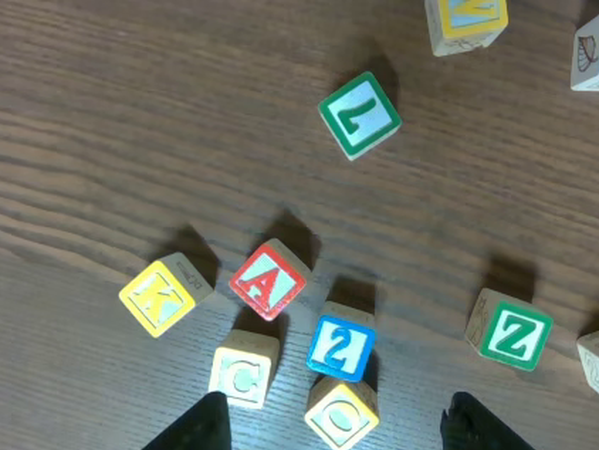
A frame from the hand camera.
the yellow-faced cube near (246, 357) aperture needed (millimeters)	31
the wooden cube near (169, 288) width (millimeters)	39
